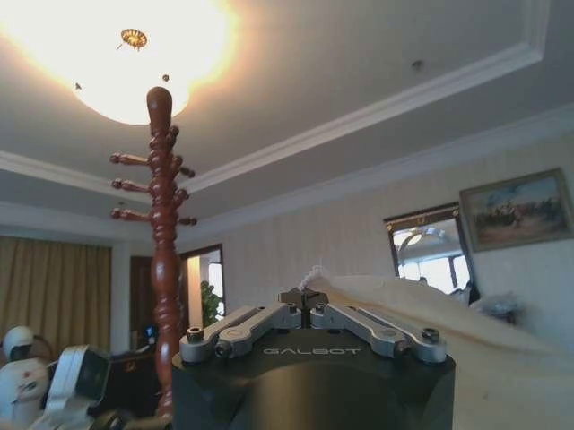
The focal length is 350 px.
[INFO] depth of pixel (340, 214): 4.06 m
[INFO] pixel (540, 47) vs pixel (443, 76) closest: pixel (540, 47)
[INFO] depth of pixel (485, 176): 3.30 m
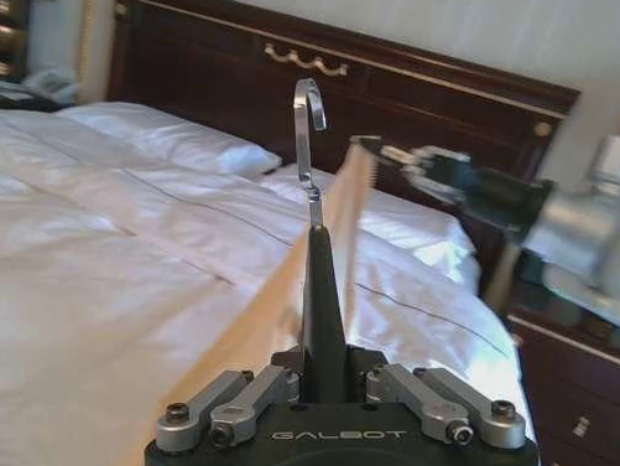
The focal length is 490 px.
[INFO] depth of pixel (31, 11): 2.44 m
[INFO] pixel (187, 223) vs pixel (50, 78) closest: pixel (187, 223)
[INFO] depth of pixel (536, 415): 1.41 m
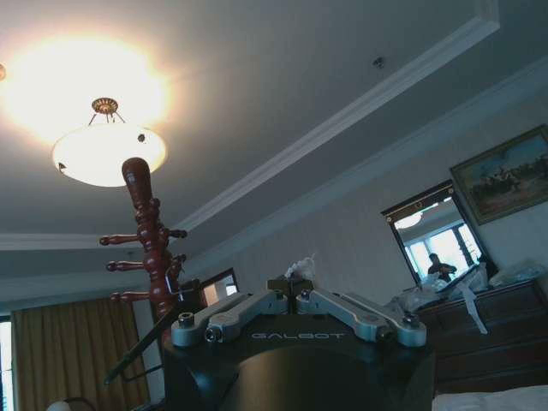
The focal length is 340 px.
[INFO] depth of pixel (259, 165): 3.33 m
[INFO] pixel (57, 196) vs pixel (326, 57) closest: pixel (326, 57)
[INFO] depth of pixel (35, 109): 1.84 m
